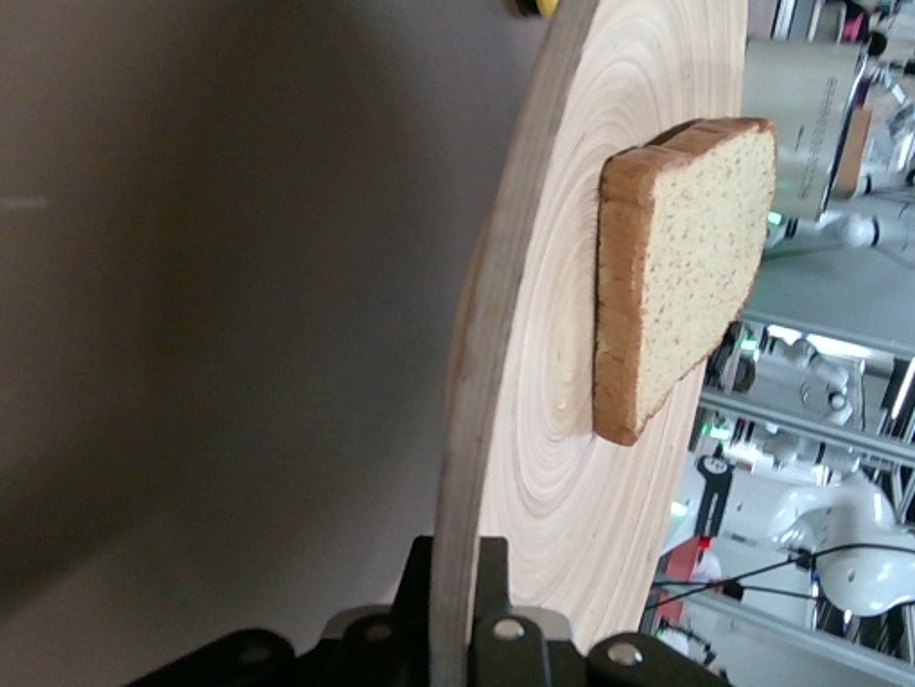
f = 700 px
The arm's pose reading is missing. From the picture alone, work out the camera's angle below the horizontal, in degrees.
24

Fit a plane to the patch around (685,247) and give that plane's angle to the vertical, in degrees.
77

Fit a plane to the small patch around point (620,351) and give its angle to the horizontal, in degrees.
78

